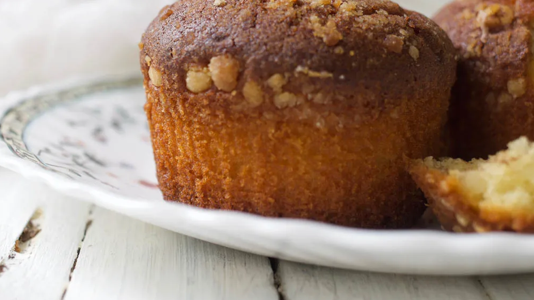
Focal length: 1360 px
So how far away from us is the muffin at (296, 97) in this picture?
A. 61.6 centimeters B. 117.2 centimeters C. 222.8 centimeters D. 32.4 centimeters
D. 32.4 centimeters
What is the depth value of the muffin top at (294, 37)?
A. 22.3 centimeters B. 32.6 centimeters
B. 32.6 centimeters
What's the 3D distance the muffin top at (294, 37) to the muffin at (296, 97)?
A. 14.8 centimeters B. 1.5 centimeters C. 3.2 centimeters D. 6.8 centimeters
B. 1.5 centimeters
